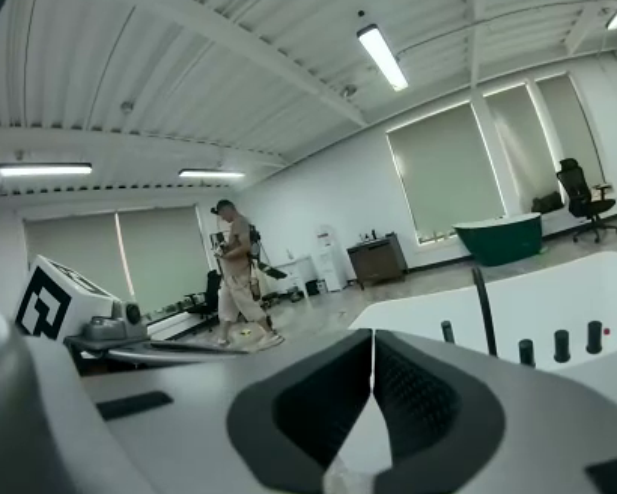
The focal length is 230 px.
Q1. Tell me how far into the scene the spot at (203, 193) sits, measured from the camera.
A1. 5.29 m from the camera.

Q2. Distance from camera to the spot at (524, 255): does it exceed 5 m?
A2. no

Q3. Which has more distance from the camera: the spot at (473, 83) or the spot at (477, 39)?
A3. Looks like the spot at (473, 83).

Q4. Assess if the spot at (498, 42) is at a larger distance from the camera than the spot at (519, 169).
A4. no

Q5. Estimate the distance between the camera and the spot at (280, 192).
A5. That's 5.13 m.

